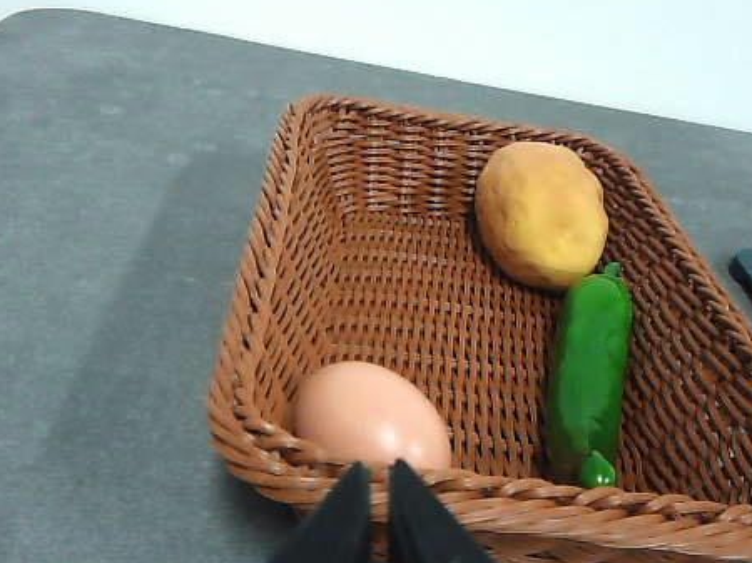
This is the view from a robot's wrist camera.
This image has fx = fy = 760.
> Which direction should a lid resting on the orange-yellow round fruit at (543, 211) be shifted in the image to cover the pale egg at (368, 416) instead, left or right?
Left.
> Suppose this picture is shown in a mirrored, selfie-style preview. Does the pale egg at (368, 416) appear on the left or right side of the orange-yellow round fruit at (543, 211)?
Right.
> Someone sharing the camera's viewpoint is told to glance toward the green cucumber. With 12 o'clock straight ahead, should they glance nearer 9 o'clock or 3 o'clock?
3 o'clock.
